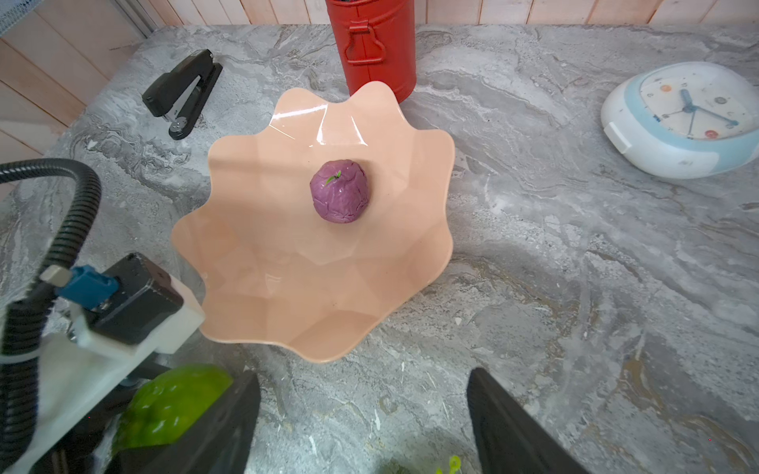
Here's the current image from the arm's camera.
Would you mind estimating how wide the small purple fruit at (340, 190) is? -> 54 millimeters.
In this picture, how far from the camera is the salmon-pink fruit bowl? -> 287 millimeters.
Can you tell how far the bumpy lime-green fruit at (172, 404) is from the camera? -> 189 millimeters.
